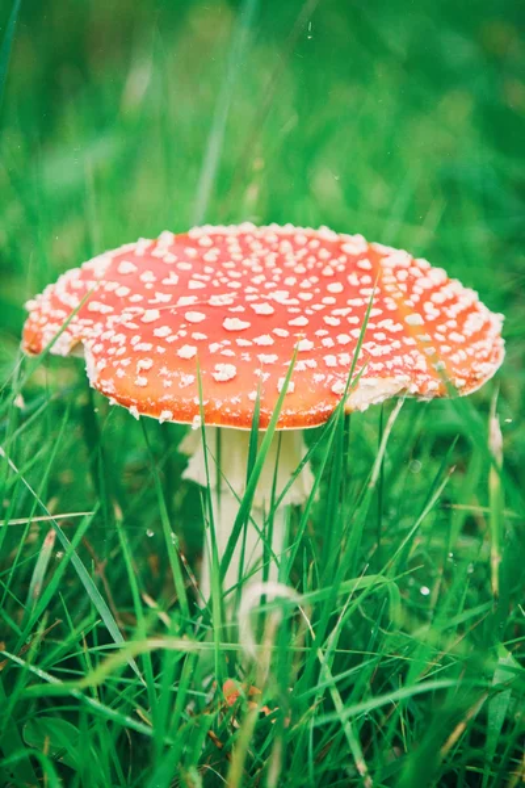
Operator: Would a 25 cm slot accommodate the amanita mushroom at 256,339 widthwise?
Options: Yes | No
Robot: Yes
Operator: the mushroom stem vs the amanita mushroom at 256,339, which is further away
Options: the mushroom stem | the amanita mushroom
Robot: the mushroom stem
